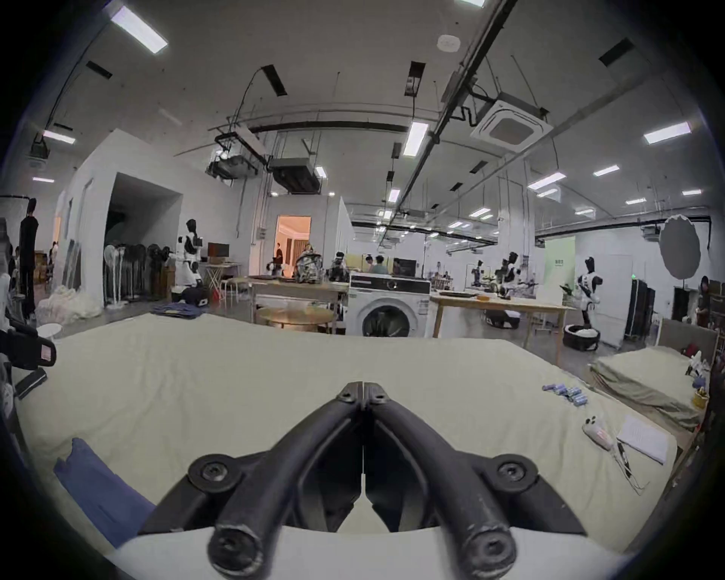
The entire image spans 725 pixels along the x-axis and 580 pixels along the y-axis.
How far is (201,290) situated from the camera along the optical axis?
9.930 feet

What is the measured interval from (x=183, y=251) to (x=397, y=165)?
7.783 m

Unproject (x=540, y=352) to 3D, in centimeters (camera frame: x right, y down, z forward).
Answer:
(260.9, 92.0, 235.1)

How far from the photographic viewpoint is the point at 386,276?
4.889 feet

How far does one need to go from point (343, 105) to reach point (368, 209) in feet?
17.063

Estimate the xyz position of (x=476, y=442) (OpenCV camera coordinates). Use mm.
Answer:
(234, 313, 328)

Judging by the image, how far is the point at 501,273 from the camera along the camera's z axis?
427.1 cm

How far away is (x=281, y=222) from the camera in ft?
21.459

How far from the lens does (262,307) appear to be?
6.483ft

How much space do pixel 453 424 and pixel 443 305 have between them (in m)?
1.216

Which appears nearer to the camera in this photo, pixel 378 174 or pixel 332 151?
pixel 332 151

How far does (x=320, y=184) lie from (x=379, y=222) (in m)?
3.227

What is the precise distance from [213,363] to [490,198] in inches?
345.69

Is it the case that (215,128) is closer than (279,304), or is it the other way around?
(279,304)

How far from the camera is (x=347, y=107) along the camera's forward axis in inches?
134.39

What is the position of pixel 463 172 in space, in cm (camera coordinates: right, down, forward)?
(402.2, -468.9, 712.8)

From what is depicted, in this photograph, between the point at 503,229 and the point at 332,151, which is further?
the point at 332,151

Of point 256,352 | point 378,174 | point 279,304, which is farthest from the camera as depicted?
point 378,174

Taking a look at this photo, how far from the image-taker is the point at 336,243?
21.114 ft

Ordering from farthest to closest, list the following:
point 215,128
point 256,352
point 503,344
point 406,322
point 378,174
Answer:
1. point 378,174
2. point 215,128
3. point 406,322
4. point 503,344
5. point 256,352

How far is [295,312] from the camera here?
1.923 meters

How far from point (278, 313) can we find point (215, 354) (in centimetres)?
126.8

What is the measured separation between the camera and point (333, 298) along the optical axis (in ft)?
5.622
